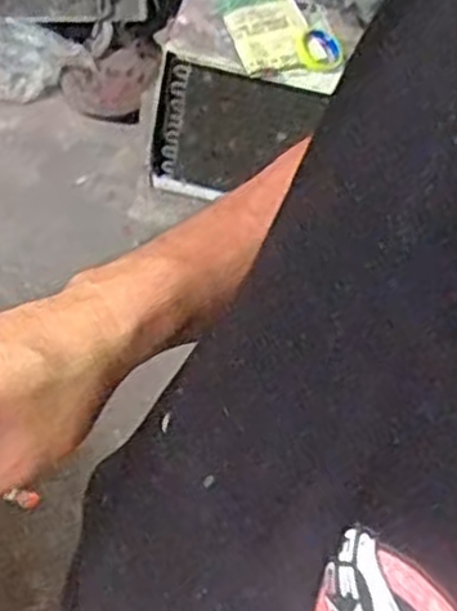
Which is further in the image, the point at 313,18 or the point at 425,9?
the point at 313,18

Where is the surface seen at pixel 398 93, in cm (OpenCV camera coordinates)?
(7.2, -9.1, 38.7)

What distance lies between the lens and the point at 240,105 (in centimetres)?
164.2

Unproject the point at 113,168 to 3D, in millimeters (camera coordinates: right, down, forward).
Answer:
(-242, -287, 1830)

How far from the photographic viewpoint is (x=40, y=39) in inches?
73.61

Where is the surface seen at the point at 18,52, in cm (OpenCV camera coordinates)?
(-45.4, -54.6, 186.6)

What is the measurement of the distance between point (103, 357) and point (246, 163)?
4.536ft

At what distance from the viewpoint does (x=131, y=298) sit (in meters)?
0.404

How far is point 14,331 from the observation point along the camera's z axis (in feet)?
1.250

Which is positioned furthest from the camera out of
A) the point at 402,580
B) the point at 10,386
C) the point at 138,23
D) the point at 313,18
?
the point at 138,23

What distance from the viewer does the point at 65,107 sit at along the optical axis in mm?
1876

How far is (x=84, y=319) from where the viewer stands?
395 mm

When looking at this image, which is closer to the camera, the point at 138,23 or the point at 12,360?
the point at 12,360

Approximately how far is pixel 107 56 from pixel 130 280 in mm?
1576

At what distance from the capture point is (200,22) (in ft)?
5.083

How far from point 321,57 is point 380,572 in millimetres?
1411

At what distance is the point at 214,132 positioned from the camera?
166.3cm

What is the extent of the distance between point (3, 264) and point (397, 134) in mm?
1414

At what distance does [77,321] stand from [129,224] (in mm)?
1409

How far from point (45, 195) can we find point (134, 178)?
0.615 feet

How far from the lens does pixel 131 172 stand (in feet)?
6.004

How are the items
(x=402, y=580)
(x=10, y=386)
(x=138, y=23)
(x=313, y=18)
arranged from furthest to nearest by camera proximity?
(x=138, y=23)
(x=313, y=18)
(x=10, y=386)
(x=402, y=580)
